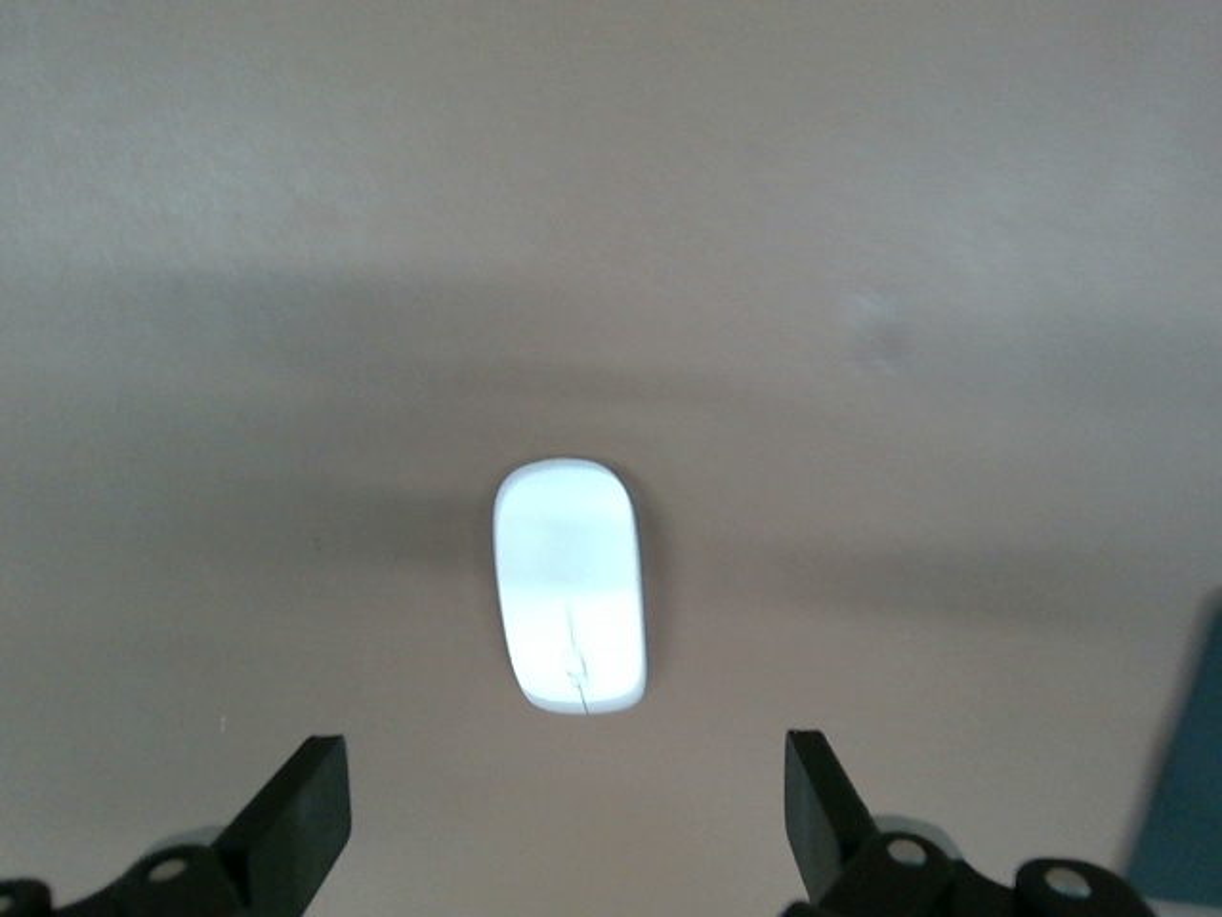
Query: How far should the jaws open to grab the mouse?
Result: 6.2 cm
